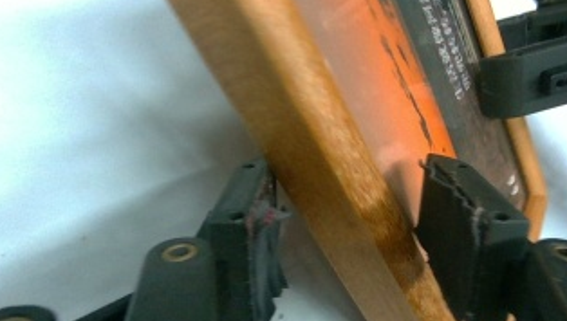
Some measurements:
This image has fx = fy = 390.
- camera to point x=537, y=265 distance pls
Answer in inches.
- About 2.4 inches.
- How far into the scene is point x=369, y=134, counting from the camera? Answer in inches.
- About 3.6 inches.
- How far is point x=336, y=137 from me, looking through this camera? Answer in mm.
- About 75 millimetres.
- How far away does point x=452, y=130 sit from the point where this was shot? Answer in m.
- About 0.136 metres.
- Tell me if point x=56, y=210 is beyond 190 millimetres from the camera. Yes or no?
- No.
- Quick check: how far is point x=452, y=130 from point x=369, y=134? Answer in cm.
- About 6.0 centimetres.
